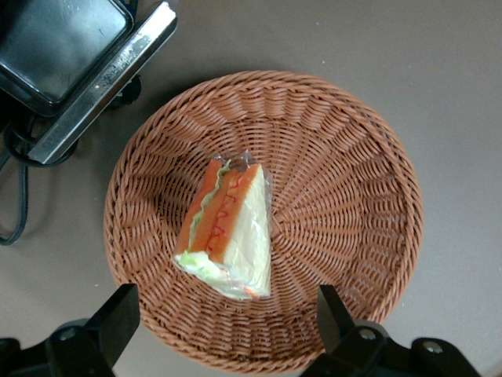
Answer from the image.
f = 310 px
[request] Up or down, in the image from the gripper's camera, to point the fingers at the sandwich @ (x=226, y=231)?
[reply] Up
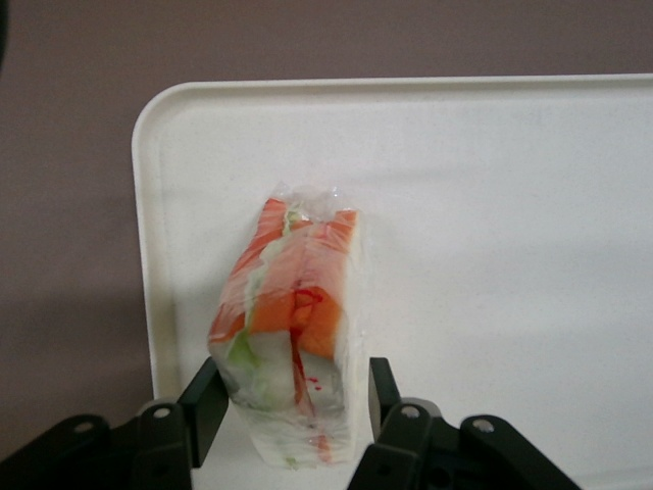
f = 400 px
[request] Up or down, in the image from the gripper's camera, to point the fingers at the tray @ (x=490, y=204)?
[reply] Up
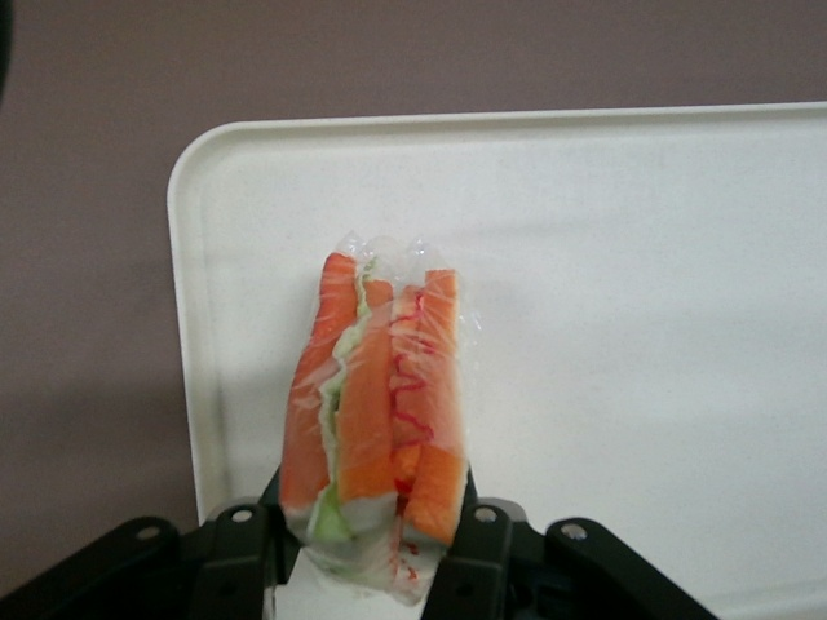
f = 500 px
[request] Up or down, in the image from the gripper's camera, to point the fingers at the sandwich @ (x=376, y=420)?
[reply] Up
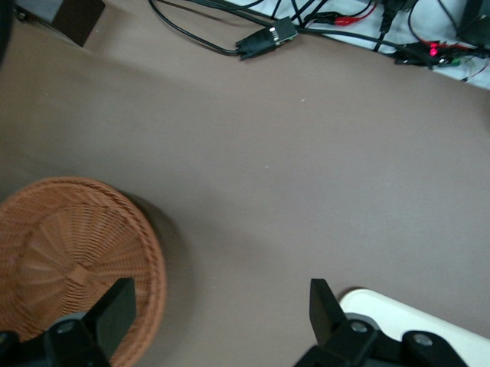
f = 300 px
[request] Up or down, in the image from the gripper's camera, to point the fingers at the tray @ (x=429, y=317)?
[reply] Down
